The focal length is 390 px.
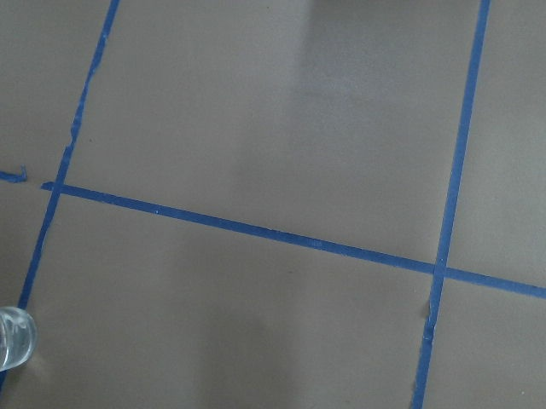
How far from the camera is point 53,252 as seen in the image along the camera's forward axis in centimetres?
41.2

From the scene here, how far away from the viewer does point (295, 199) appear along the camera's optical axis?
40.2 cm

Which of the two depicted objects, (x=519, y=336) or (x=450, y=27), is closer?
(x=519, y=336)

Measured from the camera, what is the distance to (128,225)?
41.0 centimetres

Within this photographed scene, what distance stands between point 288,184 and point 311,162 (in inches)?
1.30

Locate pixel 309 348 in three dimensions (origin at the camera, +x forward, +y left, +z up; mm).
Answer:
(382, -34, -141)

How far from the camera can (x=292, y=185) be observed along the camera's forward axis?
1.328 feet

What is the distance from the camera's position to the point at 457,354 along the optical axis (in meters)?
0.37

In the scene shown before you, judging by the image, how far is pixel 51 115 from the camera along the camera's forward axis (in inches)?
17.07

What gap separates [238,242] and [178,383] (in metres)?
0.15

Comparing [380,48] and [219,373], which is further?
[380,48]

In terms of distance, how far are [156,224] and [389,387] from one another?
0.913 ft

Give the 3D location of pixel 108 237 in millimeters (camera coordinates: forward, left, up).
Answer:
(410, 172, -35)

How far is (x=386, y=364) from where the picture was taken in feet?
1.23

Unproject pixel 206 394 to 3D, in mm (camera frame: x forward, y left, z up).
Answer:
(382, 65, -185)

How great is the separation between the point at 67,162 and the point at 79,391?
23.6 cm

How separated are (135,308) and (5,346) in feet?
0.39

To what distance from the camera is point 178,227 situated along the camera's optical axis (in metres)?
0.41

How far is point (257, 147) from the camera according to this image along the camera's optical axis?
1.354 feet

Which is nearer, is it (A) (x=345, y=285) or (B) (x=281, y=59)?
(A) (x=345, y=285)

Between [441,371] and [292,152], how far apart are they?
10.05 inches
